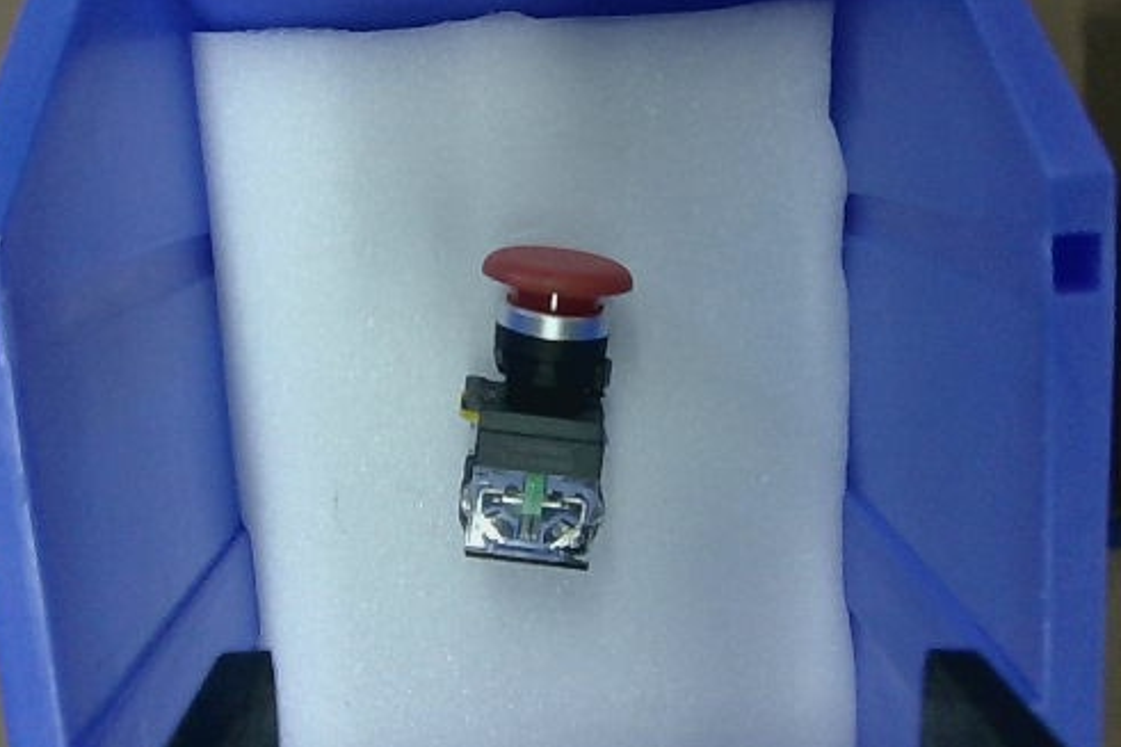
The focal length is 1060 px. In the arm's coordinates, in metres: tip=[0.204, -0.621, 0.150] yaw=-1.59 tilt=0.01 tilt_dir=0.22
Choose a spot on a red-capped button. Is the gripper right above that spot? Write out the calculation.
Red-capped button: at (549, 277)
Spot straight below the gripper: (579, 471)
Gap right in the picture ≈ -0.007 m
Gap up in the picture ≈ 0.050 m
Picture right, in the arm's axes = (cos(yaw), sin(yaw)) = (cos(-1.59), sin(-1.59)) = (-0.019, -1.000)
Picture up, in the arm's axes = (-sin(yaw), cos(yaw)) = (1.000, -0.019)
Move = gap right × picture right + gap up × picture up = -0.007 × (-0.019, -1.000) + 0.050 × (1.000, -0.019) = (0.050, 0.006) m
New position = tip + move = (0.204, -0.621) + (0.050, 0.006) = (0.254, -0.615) m
Distance to move = √(0.050² + 0.006²) = 0.050 m
Lined up (within 0.02 m)? 0.050 ≥ 0.02, so no
